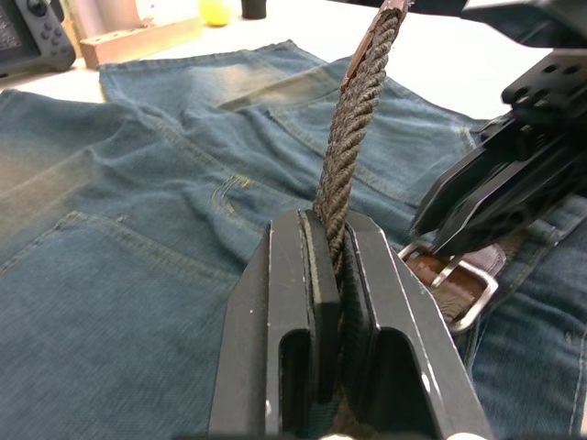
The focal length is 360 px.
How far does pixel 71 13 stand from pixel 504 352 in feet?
2.19

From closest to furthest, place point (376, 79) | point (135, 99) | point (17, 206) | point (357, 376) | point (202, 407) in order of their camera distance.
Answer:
1. point (357, 376)
2. point (376, 79)
3. point (202, 407)
4. point (17, 206)
5. point (135, 99)

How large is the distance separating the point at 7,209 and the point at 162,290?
0.15m

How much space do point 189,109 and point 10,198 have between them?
17.2 cm

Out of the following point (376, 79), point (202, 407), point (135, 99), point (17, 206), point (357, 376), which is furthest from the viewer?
point (135, 99)

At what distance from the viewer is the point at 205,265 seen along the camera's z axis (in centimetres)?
21.1

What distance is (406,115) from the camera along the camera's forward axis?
0.37 meters

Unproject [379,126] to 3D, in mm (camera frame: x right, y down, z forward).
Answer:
(85, -93, 350)

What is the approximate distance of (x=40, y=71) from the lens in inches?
18.80

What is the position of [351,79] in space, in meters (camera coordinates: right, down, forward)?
(0.016, -0.038, 0.095)

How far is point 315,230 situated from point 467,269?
12.4 cm

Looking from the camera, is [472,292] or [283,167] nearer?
[472,292]

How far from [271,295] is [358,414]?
0.091ft

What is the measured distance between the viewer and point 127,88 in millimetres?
419

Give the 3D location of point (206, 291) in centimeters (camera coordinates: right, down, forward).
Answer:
(-4.8, 4.0, 19.7)

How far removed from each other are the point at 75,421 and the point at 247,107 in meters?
0.30

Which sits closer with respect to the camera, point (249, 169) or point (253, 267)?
point (253, 267)

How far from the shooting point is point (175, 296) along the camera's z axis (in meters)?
0.20

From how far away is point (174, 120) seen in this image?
0.33 m

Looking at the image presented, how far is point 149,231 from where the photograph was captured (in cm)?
23.2

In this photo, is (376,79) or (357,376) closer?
(357,376)

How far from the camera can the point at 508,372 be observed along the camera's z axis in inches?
6.26

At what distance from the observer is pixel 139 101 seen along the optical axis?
14.91 inches
